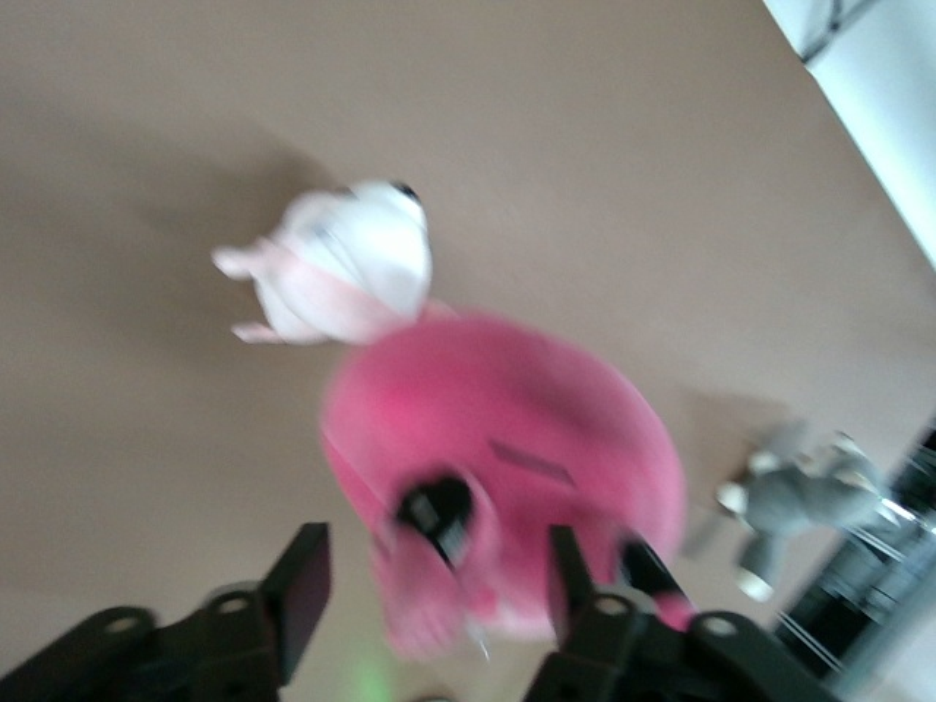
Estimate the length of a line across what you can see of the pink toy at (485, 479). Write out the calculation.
True span ~ 11.4 cm
Opposite edges: (363, 521), (658, 420)
Span in pixels = sqrt((658 - 363)**2 + (521 - 420)**2) = 312 px
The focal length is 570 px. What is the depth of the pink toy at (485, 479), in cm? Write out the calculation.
Depth = focal length * true span / span in pixels = 570 * 11.4 / 312 = 20.8 cm
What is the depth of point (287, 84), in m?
0.438
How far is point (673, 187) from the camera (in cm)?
62.1
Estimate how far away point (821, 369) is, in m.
0.865
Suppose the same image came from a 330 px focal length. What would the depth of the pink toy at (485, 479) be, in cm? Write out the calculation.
Depth = focal length * true span / span in pixels = 330 * 11.4 / 312 = 12.1 cm
